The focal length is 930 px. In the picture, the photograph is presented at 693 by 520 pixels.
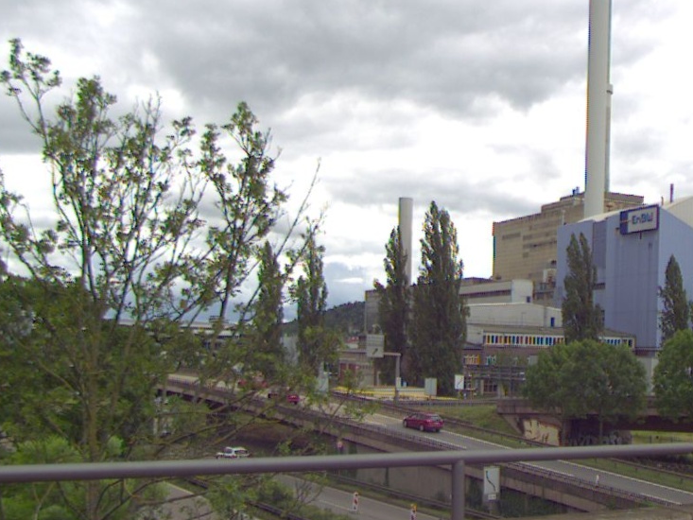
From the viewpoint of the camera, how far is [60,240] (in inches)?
415

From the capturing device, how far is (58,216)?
37.3 ft

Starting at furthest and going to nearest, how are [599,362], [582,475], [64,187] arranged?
[599,362] → [582,475] → [64,187]

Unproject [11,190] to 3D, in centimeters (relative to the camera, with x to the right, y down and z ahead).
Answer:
(-348, -67, 1034)

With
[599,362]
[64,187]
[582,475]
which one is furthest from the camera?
[599,362]

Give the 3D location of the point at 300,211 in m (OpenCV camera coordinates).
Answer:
(-0.55, -0.57, 12.04)

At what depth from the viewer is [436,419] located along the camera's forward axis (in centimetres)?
7636

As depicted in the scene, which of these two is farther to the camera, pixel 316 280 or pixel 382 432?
pixel 382 432

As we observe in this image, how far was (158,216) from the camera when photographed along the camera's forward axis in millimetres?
11096

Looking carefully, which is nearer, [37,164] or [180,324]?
[37,164]

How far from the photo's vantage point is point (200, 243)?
12.3m

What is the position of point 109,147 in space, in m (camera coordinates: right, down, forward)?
(-2.77, -1.26, 11.61)

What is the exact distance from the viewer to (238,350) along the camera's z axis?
11.5 m

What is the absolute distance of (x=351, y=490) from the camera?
59.9m

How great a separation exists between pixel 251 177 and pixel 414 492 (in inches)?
2157

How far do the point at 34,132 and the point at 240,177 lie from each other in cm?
219

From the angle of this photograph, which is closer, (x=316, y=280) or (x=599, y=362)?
(x=316, y=280)

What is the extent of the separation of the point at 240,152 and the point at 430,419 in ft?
220

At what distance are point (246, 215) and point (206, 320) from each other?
2094 mm

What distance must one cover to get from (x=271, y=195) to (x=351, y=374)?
2.23 metres

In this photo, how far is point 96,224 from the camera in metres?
10.8

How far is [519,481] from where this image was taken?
54.0m

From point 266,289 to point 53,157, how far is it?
2.90 metres
